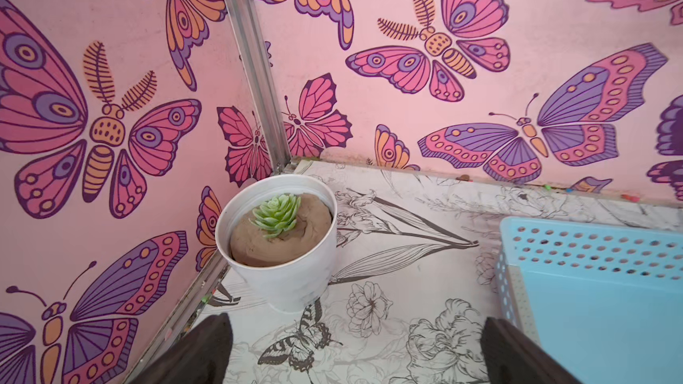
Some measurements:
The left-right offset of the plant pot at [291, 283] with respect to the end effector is 7 cm left.
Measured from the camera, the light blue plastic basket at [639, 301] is 31 cm away.
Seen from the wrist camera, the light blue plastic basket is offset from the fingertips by 33 cm right.
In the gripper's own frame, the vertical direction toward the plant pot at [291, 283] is down.
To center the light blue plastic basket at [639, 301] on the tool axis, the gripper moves 33 cm right and 17 cm down.
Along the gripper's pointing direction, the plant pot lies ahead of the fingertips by 13 cm.
